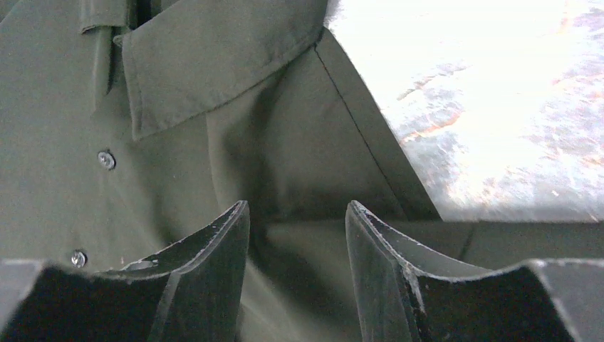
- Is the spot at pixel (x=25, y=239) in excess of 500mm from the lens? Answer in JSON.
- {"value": false}
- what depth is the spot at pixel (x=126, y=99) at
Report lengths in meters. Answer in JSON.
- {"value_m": 0.214}
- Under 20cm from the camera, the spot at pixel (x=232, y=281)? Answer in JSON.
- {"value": true}
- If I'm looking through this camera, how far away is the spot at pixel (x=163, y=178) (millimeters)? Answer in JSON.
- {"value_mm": 206}
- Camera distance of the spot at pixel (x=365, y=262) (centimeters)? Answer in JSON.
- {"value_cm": 10.7}
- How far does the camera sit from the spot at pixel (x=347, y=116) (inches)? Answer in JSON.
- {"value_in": 6.5}
